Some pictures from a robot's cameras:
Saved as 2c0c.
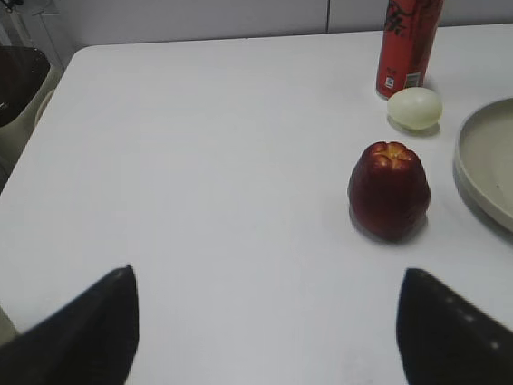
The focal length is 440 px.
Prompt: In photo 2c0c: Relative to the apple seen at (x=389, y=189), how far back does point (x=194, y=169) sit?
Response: 12.5 cm

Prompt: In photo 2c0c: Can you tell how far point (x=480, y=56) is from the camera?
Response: 60.3 cm

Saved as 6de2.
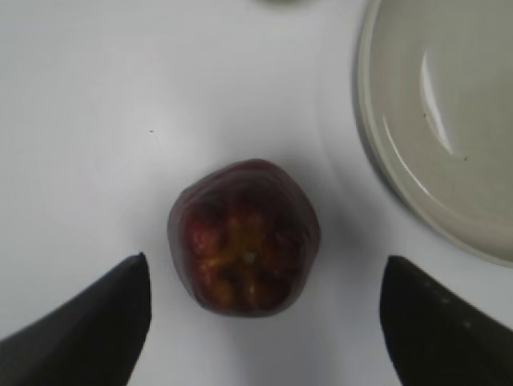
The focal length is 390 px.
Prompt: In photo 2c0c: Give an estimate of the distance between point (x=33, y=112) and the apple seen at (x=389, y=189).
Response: 59.4 cm

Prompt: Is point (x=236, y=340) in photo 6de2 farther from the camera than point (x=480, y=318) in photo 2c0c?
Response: yes

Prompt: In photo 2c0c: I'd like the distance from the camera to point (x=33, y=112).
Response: 71.9 cm

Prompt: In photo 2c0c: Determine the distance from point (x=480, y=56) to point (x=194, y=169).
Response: 41.7 cm

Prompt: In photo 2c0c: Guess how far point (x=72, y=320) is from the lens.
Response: 9.0 cm

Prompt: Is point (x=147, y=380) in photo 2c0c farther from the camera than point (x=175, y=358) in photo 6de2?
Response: yes

